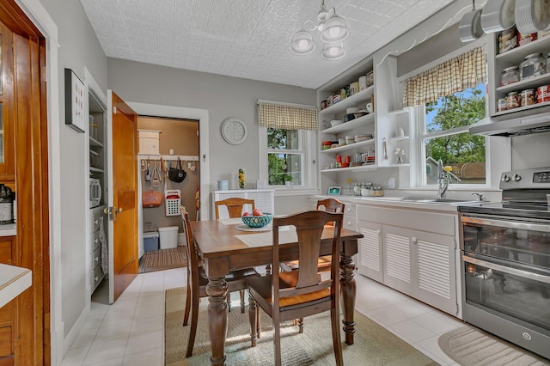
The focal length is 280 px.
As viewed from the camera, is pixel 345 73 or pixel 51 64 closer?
pixel 51 64

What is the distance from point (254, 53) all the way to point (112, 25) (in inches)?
57.7

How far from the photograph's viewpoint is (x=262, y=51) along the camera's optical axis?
10.5 ft

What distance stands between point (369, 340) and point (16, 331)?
218 cm

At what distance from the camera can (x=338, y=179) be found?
455 centimetres

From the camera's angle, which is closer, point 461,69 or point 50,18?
point 50,18

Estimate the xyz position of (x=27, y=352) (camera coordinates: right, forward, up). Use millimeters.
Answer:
(-1399, 1560, -961)

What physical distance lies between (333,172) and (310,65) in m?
1.70

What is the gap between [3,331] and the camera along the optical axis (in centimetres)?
159

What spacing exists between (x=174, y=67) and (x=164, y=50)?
18.6 inches

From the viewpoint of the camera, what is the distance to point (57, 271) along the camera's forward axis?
5.59 feet

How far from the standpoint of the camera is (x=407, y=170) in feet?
10.9

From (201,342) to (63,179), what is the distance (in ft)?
4.78

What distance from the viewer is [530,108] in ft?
6.37

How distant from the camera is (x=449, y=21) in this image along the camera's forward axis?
2451 mm

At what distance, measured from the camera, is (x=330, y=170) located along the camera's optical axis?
420 centimetres

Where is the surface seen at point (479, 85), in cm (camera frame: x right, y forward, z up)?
(196, 263, 93)

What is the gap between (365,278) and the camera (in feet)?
10.2

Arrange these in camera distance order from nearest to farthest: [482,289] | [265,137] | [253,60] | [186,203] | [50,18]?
[50,18] → [482,289] → [253,60] → [265,137] → [186,203]

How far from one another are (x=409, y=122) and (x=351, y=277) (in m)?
2.26

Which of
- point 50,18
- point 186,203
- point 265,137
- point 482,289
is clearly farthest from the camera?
point 186,203

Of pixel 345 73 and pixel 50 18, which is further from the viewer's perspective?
pixel 345 73

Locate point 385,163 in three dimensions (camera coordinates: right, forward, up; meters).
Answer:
(1.33, 3.31, 0.23)
